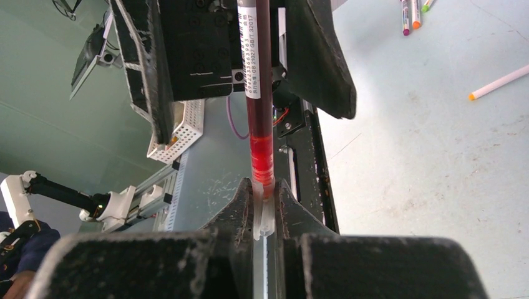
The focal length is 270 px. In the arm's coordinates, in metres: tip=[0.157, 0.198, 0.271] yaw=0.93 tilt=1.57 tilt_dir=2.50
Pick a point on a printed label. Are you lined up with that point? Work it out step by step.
Printed label: at (247, 12)
Spot straight below the gripper: (420, 276)
Error right in the image ≈ 0.057 m, after correcting for the viewing angle (in raw pixels, the point is left of the landing spot)
Error up in the image ≈ 0.001 m
Image right, in the arm's axes = (cos(yaw), sin(yaw)) = (cos(0.93), sin(0.93)) = (0.598, 0.802)
Image up, in the arm's axes = (-sin(yaw), cos(yaw)) = (-0.802, 0.598)
Move = error right × image right + error up × image up = 0.057 × (0.598, 0.802) + 0.001 × (-0.802, 0.598) = (0.033, 0.046) m
Target = tip + move = (0.157, 0.198) + (0.033, 0.046) = (0.190, 0.244) m
Length of the move = √(0.033² + 0.046²) = 0.057 m
Lined up (within 0.02 m)? 0.057 ≥ 0.02, so no
